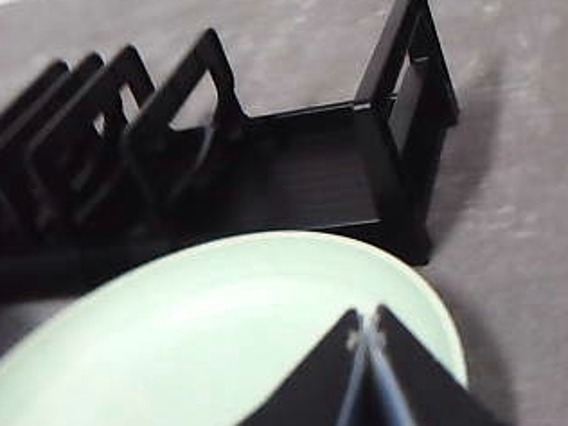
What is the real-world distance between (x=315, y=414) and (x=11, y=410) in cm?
27.2

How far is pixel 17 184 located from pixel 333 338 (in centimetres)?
30.6

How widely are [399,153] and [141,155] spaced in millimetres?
113

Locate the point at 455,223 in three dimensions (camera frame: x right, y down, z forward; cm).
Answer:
(7.5, 0.5, 34.8)

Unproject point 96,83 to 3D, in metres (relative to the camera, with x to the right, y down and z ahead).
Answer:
(-0.093, -0.065, 0.415)

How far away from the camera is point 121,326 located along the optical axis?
1.170 feet

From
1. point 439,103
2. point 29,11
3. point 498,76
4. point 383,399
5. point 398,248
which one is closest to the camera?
point 383,399

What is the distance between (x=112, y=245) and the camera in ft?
1.293

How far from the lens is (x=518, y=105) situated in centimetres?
40.2

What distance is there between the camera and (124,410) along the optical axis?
33.4 centimetres

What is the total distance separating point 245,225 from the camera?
0.395 m

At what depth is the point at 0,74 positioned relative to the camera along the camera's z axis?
2.432 ft

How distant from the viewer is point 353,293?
1.045ft

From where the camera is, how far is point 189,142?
0.420 meters

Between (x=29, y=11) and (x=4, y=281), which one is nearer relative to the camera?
(x=4, y=281)

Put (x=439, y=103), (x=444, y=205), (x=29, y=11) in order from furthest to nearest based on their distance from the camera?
(x=29, y=11), (x=439, y=103), (x=444, y=205)

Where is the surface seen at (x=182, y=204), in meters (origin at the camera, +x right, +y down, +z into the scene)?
(-0.048, -0.005, 0.396)

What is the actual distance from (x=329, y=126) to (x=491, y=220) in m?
0.123

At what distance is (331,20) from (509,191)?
27.5cm

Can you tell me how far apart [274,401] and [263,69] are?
1.561 ft

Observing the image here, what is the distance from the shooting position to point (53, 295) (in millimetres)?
419

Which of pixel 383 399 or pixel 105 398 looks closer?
pixel 383 399

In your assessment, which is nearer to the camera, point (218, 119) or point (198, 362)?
point (198, 362)
